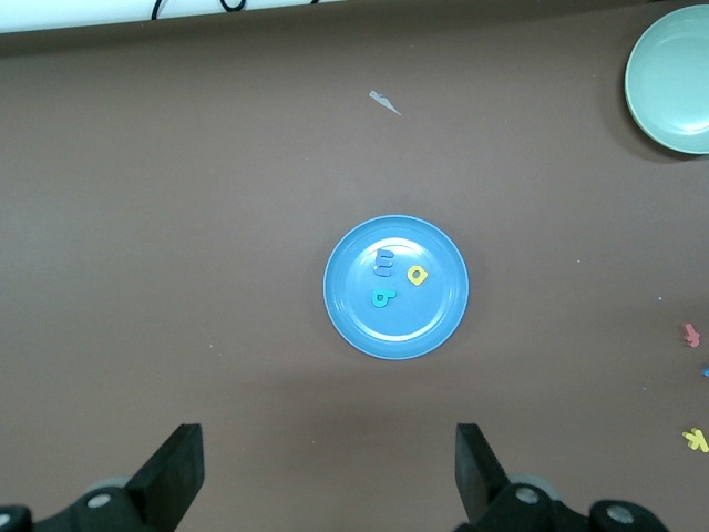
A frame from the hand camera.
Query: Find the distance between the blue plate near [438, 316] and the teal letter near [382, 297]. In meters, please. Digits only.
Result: 0.081
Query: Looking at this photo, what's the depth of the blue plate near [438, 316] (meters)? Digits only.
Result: 0.597
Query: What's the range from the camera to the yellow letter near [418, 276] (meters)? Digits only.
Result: 0.601
